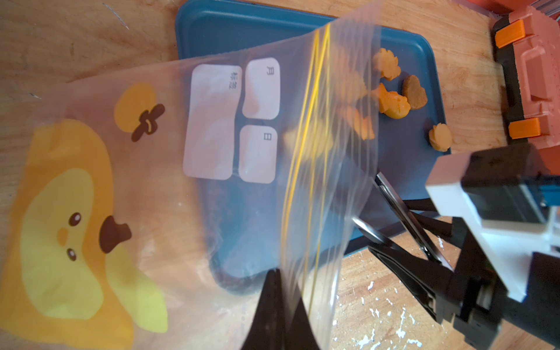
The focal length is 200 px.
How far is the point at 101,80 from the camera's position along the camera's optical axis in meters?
0.160

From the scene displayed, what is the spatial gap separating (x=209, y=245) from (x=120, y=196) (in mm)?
81

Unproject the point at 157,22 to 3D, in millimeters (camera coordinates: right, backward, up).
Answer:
(-115, -179, 126)

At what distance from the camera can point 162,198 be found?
170 mm

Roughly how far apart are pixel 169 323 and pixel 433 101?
1.469ft

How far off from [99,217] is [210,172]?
8.7cm

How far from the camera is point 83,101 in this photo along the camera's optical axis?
0.154 meters

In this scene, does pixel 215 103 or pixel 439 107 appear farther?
pixel 439 107

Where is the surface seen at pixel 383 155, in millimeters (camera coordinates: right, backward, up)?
(140, -274, 17)

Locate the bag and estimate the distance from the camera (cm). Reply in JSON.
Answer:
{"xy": [212, 187], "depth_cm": 18.2}

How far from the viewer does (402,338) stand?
265mm

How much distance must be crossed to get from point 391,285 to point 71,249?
1.116 ft

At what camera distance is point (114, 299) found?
15.3 centimetres

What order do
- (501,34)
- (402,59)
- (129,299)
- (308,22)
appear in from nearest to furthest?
(129,299) → (308,22) → (402,59) → (501,34)

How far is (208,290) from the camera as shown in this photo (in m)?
0.178

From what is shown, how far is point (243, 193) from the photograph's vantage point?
0.186 meters

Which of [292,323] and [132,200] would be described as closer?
[292,323]

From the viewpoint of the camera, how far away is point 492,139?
0.405 meters
